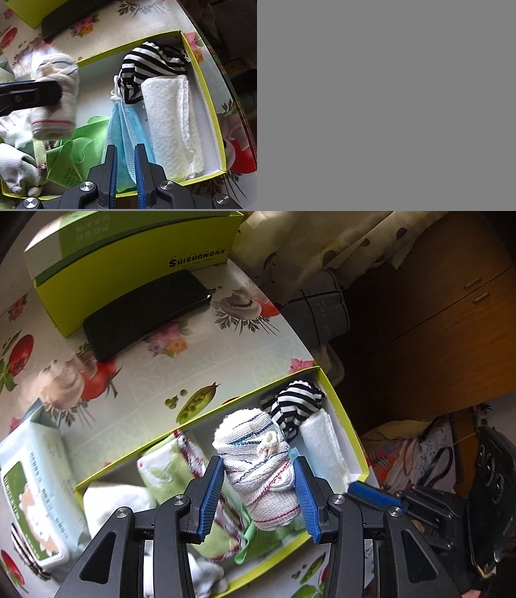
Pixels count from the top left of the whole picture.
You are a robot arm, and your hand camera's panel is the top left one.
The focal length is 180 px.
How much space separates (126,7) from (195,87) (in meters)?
0.177

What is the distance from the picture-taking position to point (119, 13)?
0.880 feet

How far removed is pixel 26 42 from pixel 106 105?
0.857 feet

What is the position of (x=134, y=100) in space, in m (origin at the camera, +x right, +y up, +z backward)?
(0.007, 0.005, -0.198)

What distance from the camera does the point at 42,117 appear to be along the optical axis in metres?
0.129

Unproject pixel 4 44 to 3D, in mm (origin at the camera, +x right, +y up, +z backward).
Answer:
(-320, 154, -376)

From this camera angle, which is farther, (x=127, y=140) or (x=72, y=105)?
(x=127, y=140)

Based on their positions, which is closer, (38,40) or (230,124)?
(230,124)

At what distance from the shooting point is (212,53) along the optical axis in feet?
0.641

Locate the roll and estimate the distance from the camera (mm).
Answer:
[56,103], 134 mm

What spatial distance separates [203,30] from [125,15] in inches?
10.14

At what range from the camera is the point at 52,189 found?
19.3cm

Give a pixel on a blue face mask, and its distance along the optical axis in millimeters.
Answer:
(124, 121), 171 millimeters

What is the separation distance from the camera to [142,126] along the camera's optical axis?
189mm

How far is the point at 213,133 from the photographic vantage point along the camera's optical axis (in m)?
0.157

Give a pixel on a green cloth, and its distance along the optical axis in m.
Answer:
(83,141), 0.185 m

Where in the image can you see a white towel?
(169, 127)

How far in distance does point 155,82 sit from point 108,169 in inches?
4.25

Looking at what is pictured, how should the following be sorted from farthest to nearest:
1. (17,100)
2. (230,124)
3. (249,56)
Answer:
(249,56)
(230,124)
(17,100)

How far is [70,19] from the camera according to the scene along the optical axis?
29.2cm

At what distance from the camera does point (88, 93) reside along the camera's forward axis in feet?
0.761
